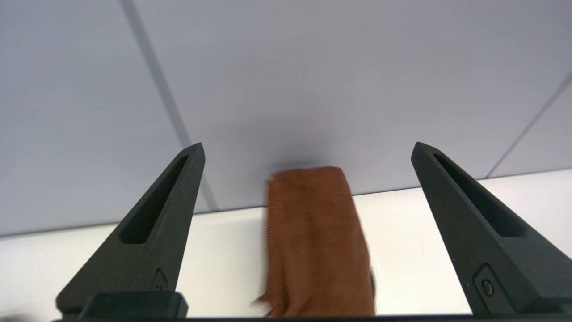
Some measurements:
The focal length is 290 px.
Query: Tell me the distance between the camera and point [263, 261]. [centimetres] Leave out the unit.
Result: 38.4
Query: Tell me the distance between the camera and point [296, 71]. [centimetres] Leave out the unit.
Result: 25.3
Query: Tell me the distance between the camera and point [416, 275]. [centimetres] Leave out the unit.
Result: 36.3
